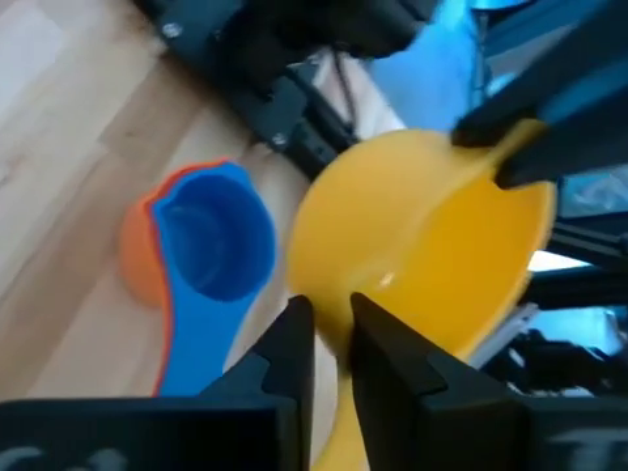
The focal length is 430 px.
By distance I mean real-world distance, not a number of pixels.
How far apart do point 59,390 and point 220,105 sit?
0.231m

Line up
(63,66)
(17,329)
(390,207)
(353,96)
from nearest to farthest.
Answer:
(390,207)
(17,329)
(63,66)
(353,96)

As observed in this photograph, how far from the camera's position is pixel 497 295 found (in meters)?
0.155

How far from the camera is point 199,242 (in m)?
0.268

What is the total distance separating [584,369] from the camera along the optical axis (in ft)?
1.770

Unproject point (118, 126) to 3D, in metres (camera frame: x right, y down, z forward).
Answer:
(-0.126, -0.070, 0.266)

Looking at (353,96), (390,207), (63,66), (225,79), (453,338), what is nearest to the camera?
(390,207)

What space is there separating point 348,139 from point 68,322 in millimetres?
292

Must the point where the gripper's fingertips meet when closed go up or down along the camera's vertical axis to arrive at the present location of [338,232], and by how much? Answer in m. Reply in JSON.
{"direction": "up", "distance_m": 0.021}

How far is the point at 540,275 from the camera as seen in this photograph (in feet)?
1.423

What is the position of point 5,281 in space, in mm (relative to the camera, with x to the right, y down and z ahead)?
(-153, 23, 200)

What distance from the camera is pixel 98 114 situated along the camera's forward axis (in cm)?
25.6

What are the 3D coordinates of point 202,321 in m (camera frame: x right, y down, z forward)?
(-0.057, 0.044, 0.212)

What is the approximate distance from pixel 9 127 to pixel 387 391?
241 millimetres

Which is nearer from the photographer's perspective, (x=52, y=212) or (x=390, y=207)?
(x=390, y=207)

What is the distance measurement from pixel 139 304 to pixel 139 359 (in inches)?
1.28

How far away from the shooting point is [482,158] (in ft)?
0.372

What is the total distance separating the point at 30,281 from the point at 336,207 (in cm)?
17.9

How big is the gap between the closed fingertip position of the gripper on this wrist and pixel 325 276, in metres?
0.009

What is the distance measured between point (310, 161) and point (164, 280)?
0.691 ft

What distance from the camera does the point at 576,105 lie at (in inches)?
4.28

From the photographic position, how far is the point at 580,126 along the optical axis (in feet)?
0.350

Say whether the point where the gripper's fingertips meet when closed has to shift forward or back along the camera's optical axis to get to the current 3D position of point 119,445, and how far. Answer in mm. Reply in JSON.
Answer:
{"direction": "back", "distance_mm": 75}

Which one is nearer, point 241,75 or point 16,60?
point 16,60

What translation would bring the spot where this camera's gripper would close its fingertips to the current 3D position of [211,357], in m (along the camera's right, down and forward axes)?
(-0.056, 0.043, 0.104)

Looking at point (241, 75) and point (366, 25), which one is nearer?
point (366, 25)

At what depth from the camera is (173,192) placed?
0.217 m
